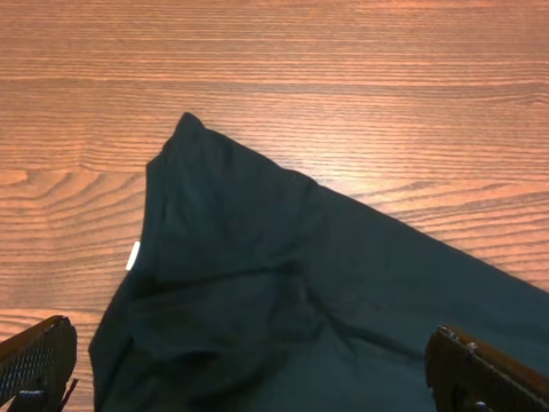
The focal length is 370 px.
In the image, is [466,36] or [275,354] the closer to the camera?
[275,354]

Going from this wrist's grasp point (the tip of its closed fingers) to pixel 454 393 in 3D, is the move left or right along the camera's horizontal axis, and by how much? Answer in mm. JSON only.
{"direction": "right", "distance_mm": 47}

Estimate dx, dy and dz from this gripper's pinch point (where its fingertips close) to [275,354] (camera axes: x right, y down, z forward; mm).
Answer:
(6, 90, 217)

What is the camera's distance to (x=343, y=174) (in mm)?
349

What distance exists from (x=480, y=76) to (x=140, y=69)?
33.2cm

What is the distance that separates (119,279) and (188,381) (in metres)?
0.104

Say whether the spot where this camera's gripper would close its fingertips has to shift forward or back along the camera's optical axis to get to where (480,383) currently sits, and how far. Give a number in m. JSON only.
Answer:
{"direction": "back", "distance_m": 0.018}

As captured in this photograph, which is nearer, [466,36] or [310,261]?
[310,261]

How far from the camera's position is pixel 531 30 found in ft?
1.269

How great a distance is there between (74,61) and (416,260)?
36.7 centimetres

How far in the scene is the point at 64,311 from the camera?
310mm

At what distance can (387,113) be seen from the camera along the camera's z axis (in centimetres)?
36.1

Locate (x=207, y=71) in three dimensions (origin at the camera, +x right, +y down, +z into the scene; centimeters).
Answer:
(-6.4, -12.8, 35.0)

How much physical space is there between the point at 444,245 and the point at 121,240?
29.0 centimetres

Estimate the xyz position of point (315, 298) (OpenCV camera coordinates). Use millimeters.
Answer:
(35, 80, 326)

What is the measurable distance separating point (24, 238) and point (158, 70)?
0.639ft

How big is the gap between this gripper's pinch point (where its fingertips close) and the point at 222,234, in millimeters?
233

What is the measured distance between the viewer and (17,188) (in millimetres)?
319

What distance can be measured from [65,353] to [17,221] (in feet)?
0.946

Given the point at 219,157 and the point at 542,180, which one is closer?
the point at 219,157

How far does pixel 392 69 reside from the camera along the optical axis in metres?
0.368

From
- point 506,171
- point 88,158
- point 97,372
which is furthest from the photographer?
point 506,171

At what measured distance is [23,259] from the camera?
0.312 m

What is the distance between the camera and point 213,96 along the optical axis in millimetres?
347

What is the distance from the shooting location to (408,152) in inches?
14.10

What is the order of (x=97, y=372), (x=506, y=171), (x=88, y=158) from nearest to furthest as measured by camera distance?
(x=97, y=372)
(x=88, y=158)
(x=506, y=171)

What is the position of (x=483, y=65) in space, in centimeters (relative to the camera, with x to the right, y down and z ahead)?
(20.6, -13.9, 37.7)
